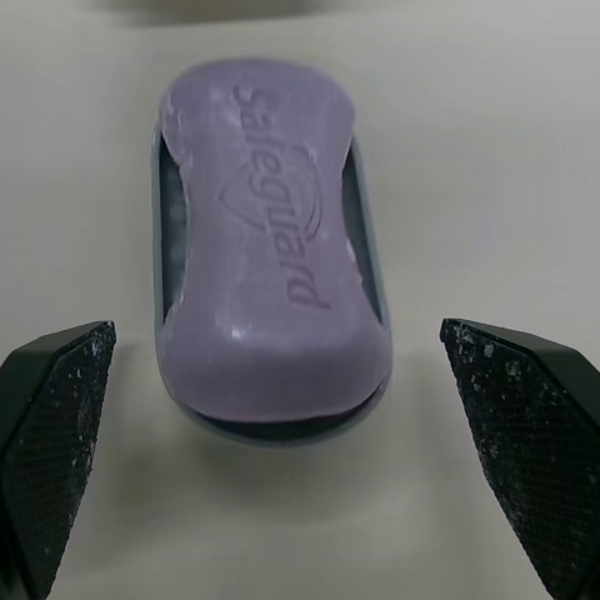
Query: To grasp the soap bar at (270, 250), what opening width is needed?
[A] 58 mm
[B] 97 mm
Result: A
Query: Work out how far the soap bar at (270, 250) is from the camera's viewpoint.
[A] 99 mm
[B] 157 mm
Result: A
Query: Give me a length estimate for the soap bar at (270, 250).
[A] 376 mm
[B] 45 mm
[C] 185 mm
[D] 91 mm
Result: D
